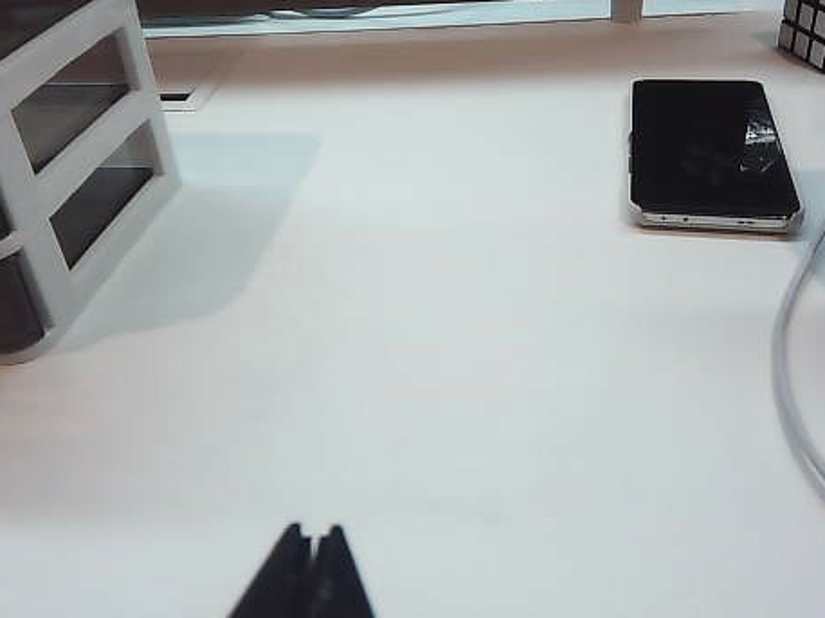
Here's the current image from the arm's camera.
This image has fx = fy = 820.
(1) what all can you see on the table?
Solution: phone, plastic drawer unit, cable, part of a puzzle cube
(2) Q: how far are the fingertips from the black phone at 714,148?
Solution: roughly 0.393 metres
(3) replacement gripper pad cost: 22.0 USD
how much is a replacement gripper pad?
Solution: 22.0 USD
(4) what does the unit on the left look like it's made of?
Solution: It looks like plastic, with a pale frame and dark see-through panels.
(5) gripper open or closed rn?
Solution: closed, or very nearly
